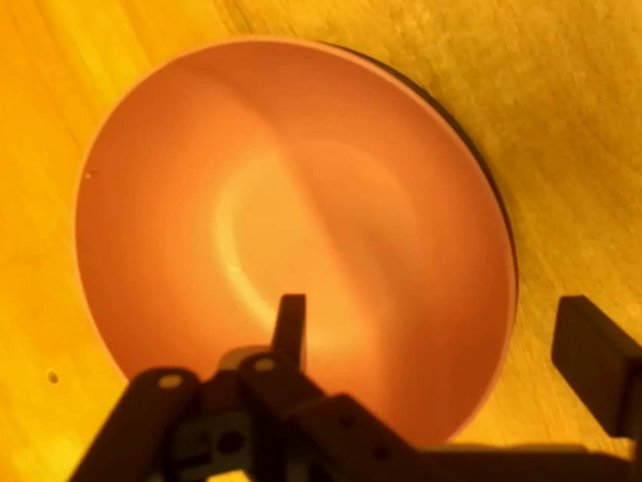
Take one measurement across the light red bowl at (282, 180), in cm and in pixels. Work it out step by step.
True size ≈ 16.8 cm
Edges: (82, 177), (514, 277)
Size in pixels = √((514 - 82)² + (277 - 177)²) = 443 px
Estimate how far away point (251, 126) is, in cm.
25.1
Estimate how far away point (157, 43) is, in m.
0.28
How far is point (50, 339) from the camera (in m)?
0.37
